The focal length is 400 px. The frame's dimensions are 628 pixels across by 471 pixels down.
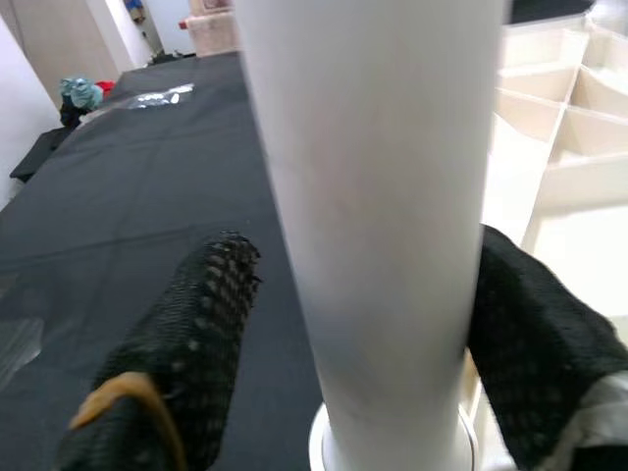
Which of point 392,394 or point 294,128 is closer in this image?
point 294,128

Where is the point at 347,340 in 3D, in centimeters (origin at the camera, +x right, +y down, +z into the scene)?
(0.6, 2.1, 7.4)

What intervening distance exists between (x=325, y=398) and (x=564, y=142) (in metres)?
0.297

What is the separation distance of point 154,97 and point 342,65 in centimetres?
61.7

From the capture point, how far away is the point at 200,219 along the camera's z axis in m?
0.308

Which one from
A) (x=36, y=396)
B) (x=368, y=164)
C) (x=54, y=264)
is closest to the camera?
(x=368, y=164)

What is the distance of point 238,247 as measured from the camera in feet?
0.278

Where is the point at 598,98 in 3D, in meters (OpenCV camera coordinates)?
(0.235, -0.108, 0.332)

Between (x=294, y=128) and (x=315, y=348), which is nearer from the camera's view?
(x=294, y=128)

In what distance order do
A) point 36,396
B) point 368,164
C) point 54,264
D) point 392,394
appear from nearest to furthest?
point 368,164 < point 392,394 < point 36,396 < point 54,264

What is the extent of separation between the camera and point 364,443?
0.298 feet

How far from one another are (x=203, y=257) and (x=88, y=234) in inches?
11.38

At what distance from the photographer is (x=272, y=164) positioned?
0.215 ft

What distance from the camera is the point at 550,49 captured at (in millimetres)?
404

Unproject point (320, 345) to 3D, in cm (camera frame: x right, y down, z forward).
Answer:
(0.1, 2.4, 8.2)

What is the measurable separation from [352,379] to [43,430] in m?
0.180

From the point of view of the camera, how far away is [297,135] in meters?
0.057

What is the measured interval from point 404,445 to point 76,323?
8.76 inches

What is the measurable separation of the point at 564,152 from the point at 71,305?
36.1cm

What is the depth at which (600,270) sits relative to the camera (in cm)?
20.6

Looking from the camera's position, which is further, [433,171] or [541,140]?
[541,140]

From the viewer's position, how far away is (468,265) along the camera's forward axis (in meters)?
0.069

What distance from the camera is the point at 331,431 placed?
0.333 feet
